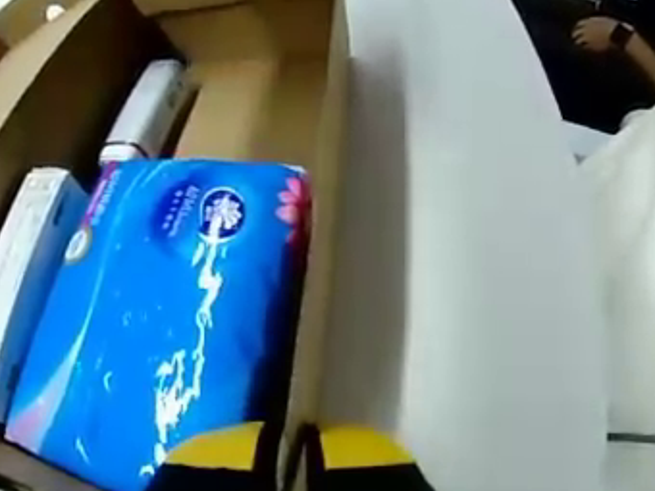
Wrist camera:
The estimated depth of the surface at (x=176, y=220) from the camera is 141 mm.
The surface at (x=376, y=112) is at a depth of 251 mm.
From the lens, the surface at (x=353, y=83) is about 266 mm away.
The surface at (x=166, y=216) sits 143 mm from the camera.
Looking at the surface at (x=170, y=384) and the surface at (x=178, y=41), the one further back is the surface at (x=178, y=41).
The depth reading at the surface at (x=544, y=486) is 143 mm.
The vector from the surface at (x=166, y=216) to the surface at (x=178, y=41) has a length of 186 mm.
